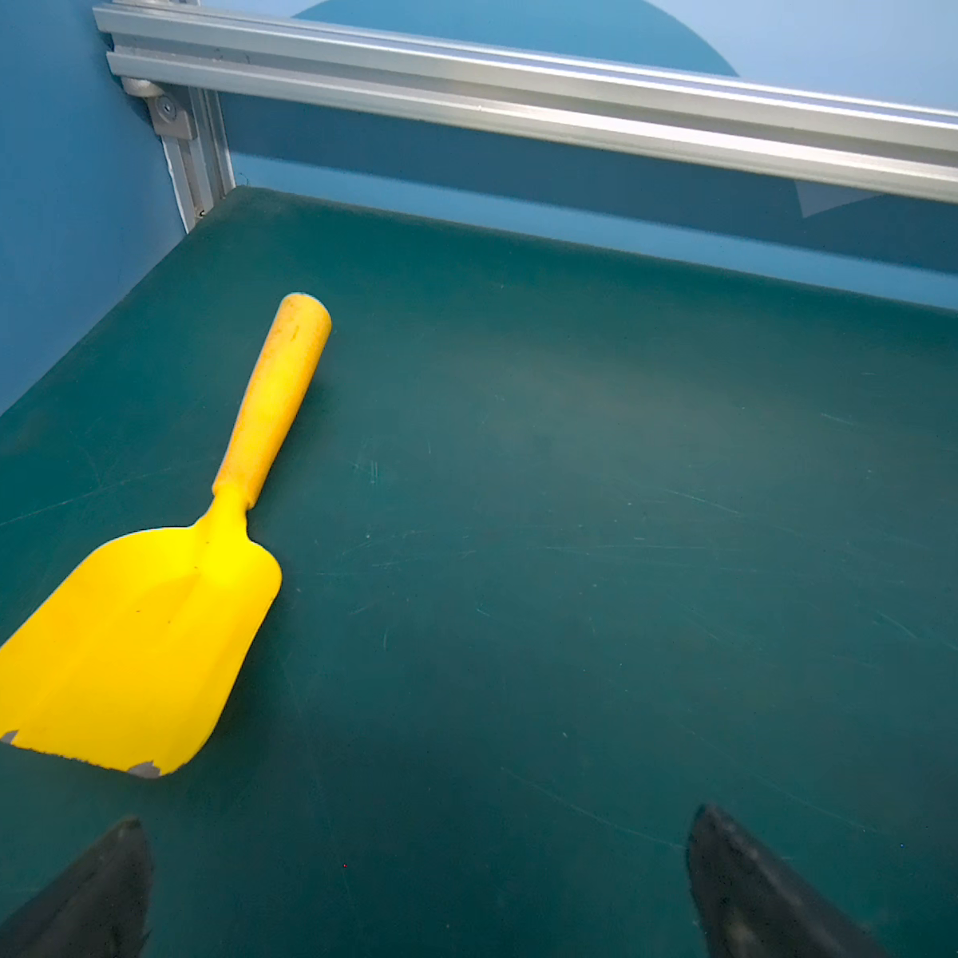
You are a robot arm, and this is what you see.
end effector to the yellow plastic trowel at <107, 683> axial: 6 cm.
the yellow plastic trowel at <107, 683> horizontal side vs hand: Left.
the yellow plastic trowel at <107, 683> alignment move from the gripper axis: Left 9 cm, down 2 cm.
